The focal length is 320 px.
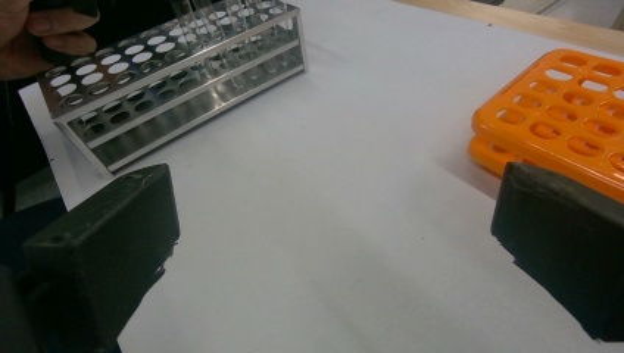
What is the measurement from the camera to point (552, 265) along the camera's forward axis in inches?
2.74

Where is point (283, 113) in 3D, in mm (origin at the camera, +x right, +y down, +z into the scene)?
(-29, -65, 332)

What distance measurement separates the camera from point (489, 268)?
0.20 metres

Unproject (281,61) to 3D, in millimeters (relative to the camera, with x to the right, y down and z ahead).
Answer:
(-33, -130, 360)

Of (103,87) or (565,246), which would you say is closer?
(565,246)

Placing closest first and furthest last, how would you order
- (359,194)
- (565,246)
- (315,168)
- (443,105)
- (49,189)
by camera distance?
(565,246), (359,194), (315,168), (443,105), (49,189)

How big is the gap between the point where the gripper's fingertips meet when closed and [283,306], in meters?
0.12

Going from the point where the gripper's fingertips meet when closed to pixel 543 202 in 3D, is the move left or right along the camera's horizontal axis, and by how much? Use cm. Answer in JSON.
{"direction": "right", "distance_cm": 4.2}

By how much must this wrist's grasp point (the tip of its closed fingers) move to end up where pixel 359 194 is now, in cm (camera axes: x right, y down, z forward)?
(2.9, 0.8, 13.7)

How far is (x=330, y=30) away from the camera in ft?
1.46

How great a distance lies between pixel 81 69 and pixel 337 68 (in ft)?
0.85

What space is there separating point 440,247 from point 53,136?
41.9 centimetres

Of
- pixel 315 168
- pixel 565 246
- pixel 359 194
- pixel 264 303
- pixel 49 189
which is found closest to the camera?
pixel 565 246

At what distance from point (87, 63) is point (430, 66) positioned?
0.35 metres

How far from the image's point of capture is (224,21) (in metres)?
0.33

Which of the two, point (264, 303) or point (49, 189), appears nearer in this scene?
point (264, 303)

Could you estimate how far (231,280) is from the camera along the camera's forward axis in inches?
8.50

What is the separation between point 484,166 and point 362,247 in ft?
0.40

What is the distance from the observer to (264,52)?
0.34m

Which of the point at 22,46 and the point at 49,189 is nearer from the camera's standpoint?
the point at 22,46

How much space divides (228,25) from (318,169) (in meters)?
0.18

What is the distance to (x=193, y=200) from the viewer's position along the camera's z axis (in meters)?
0.27

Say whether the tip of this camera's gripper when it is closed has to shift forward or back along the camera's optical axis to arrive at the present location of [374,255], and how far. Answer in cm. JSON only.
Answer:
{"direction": "forward", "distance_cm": 10.2}

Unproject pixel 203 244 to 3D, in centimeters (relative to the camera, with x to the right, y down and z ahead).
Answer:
(-8.0, 5.1, 23.8)

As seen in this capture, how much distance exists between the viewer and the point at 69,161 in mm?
328

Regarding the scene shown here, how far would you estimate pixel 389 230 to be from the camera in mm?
225

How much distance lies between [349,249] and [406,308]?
52 millimetres
